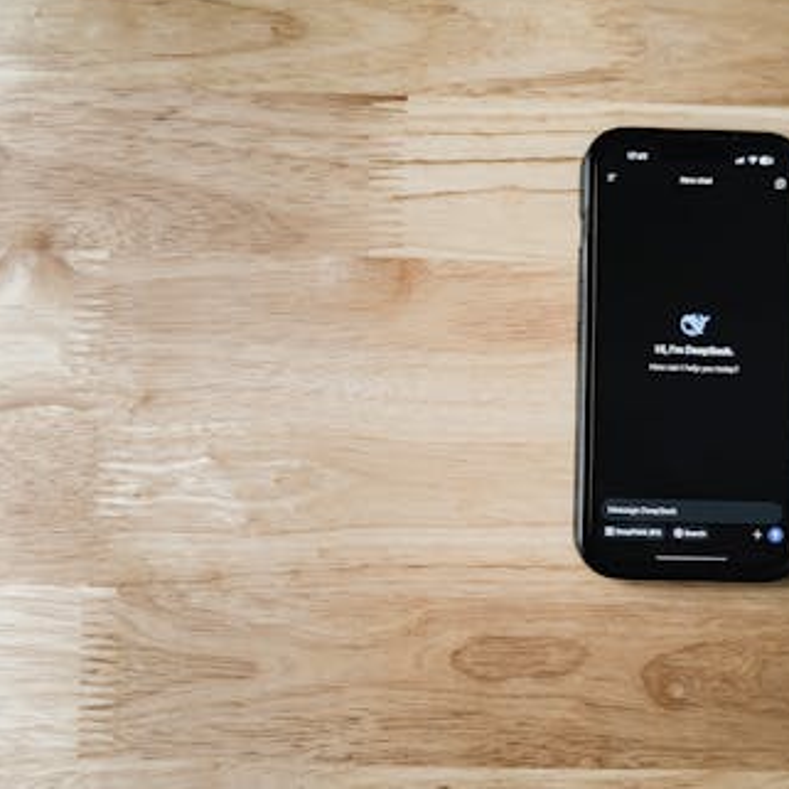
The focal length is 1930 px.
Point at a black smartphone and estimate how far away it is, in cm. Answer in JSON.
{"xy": [689, 355], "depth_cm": 66.3}
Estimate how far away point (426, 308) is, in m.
0.665
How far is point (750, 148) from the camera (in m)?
0.667
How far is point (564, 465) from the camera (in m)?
0.662
